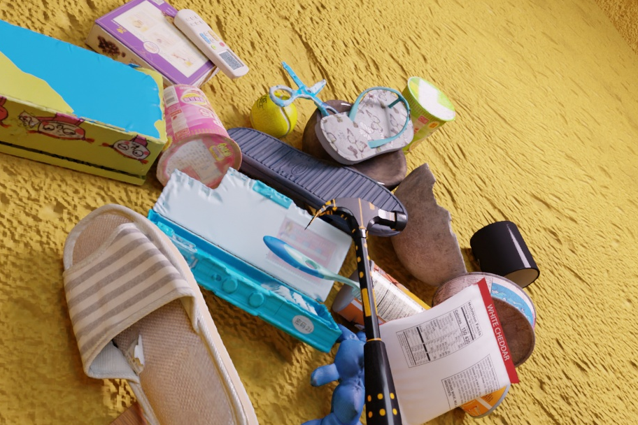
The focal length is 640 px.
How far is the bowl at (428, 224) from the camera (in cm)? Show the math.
Endpoints: (402, 180), (444, 282)
Physical span ≈ 15.1 cm
Span in the image = √((444 − 402)² + (282 − 180)²) = 110 px
Distance from the camera = focal length × physical span ÷ span in the image = 640 × 15.1 ÷ 110 = 87.9 cm
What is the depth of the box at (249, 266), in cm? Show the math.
Endpoints: (147, 216), (338, 326)
Physical span ≈ 23.8 cm
Span in the image = √((338 − 147)² + (326 − 216)²) = 220 px
Distance from the camera = focal length × physical span ÷ span in the image = 640 × 23.8 ÷ 220 = 69.2 cm
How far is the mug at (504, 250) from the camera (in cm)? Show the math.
Endpoints: (488, 224), (522, 288)
Physical span ≈ 11.2 cm
Span in the image = √((522 − 488)² + (288 − 224)²) = 72 px
Distance from the camera = focal length × physical span ÷ span in the image = 640 × 11.2 ÷ 72 = 99.6 cm
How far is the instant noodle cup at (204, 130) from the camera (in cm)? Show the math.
Endpoints: (199, 88), (199, 180)
Physical span ≈ 10.9 cm
Span in the image = 180 − 88 = 92 px
Distance from the camera = focal length × physical span ÷ span in the image = 640 × 10.9 ÷ 92 = 75.8 cm
